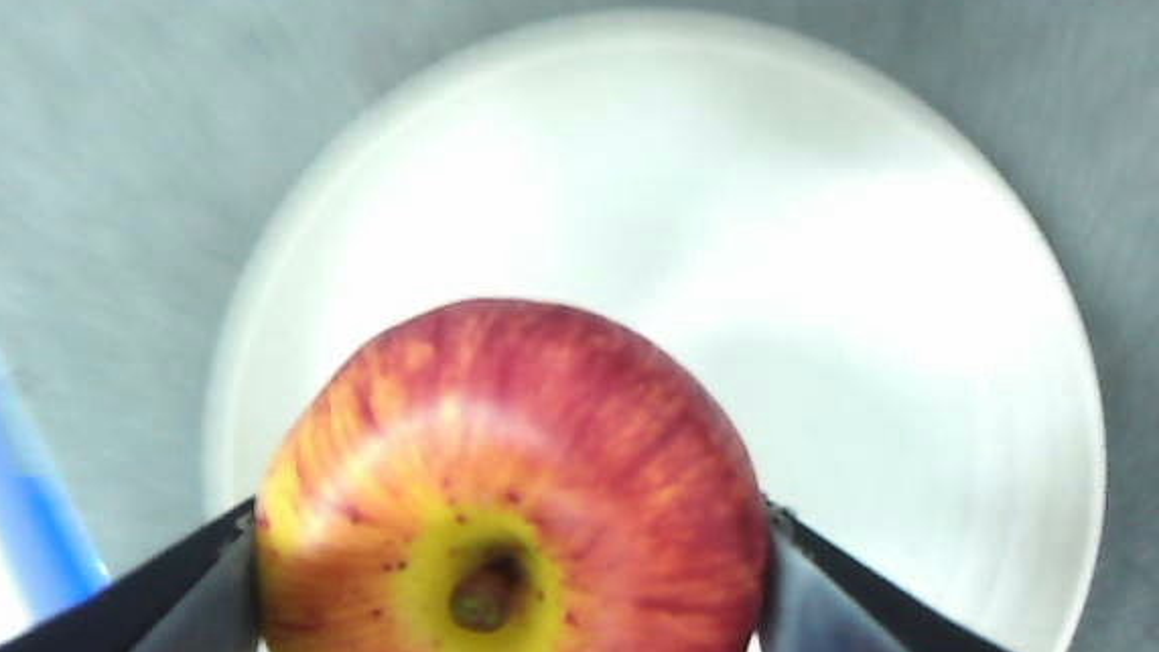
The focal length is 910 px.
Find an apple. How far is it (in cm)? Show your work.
Pixel: (512, 518)
Opposite edges: (258, 549), (766, 549)
Size in pixels = 766 − 258 = 508 px
Actual size ≈ 6.3 cm
Distance = focal length × actual size ÷ size in pixels = 910 × 6.3 ÷ 508 = 11.3 cm
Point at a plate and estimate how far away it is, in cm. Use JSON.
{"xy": [705, 179], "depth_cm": 23.0}
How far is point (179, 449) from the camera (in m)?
0.263
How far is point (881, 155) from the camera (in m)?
0.215
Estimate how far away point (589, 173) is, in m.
0.236
